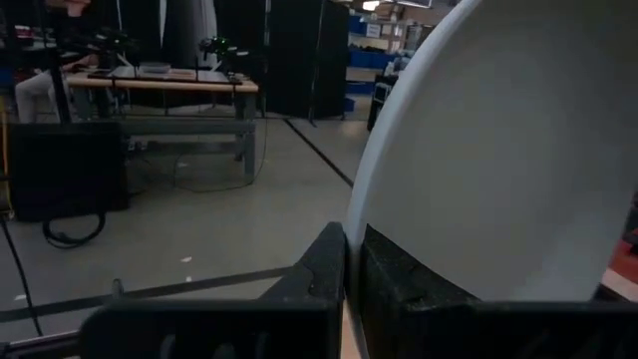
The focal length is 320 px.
The range from the camera to the point at column 457, row 159 is 145 millimetres.
In this photo, of the point at column 327, row 257 and the point at column 288, row 220, the more distant one is the point at column 288, row 220.
The z-distance from the camera to the point at column 615, row 114 is 168 millimetres.
As the crow flies, the point at column 457, row 159 to the point at column 437, row 202 is 22 millimetres.
Comparing how far the point at column 437, row 202 and the point at column 281, row 49 are from the camera, the farther is the point at column 281, row 49.
Along the camera's viewing axis, the point at column 252, row 42 is 4519 millimetres out.
